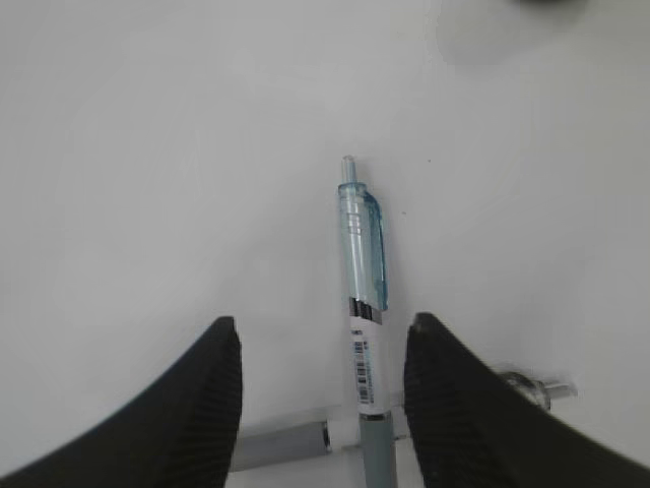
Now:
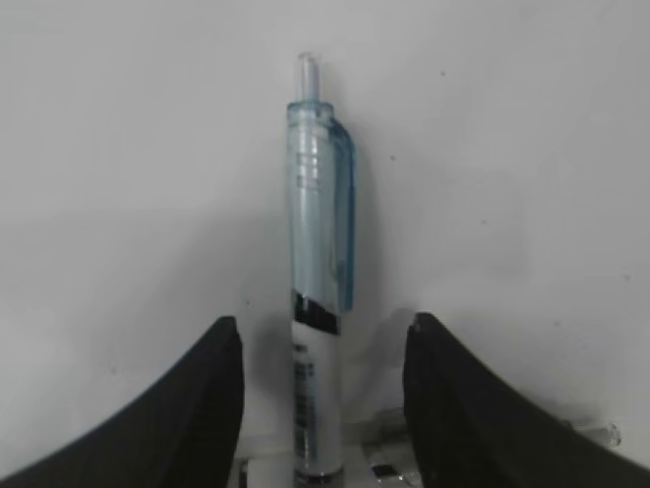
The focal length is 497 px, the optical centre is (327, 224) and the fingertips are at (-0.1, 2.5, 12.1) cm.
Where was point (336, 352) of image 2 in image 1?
[380, 334]
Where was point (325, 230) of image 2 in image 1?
[366, 258]
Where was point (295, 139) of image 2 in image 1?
[344, 205]
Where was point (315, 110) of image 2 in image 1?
[355, 187]
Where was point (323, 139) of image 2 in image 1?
[361, 204]
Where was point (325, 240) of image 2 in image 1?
[367, 264]
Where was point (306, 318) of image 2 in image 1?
[359, 313]
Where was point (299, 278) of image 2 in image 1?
[352, 288]
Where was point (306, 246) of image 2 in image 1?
[355, 268]
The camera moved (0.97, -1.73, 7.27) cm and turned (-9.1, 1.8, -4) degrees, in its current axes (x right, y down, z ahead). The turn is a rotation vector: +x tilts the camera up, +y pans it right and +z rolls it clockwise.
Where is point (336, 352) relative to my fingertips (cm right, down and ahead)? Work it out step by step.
In image 1: (380, 334)
Lens distortion: small
With the camera's turn undone = (380, 334) rotated by (9.1, -1.8, 4) degrees = (358, 256)
Shift in y = 256 - 352 = -96 px
Pixels from centre = 256 - 224 = 32 px
Depth = (focal length * move down - pixels from centre * move ahead) / shift = (497 * (-1.73) - 32 * 7.27) / (-96) = (-859.81 - 232.64) / (-96) = -1092.45 / (-96) = 11.4 cm
Right of the camera = (x - centre x) * depth / focal length = (336 - 327) * 11.4 / 497 = 0.2 cm
Down from the camera = (y - centre y) * depth / focal length = (352 - 224) * 11.4 / 497 = 2.9 cm
Offset = (right, down, depth) - fingertips = (0.2, 2.9, 11.4) - (-0.1, 2.5, 12.1) = (0.3, 0.4, -0.7) cm
Between the fingers? yes
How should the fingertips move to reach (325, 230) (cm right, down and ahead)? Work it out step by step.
In image 1: (366, 258)
Lens distortion: small
With the camera's turn undone = (366, 258) rotated by (9.1, -1.8, 4) degrees = (351, 181)
Shift in y = 181 - 230 = -49 px
Pixels from centre = 181 - 224 = -43 px
Depth = (focal length * move down - pixels from centre * move ahead) / shift = (497 * (-1.73) - (-43) * 7.27) / (-49) = (-859.81 - (-312.61)) / (-49) = -547.2 / (-49) = 11.2 cm
Right of the camera = (x - centre x) * depth / focal length = (325 - 327) * 11.2 / 497 = 0.0 cm
Down from the camera = (y - centre y) * depth / focal length = (230 - 224) * 11.2 / 497 = 0.1 cm
Offset = (right, down, depth) - fingertips = (0.0, 0.1, 11.2) - (-0.1, 2.5, 12.1) = (0.1, -2.4, -0.9) cm
Between the fingers? no
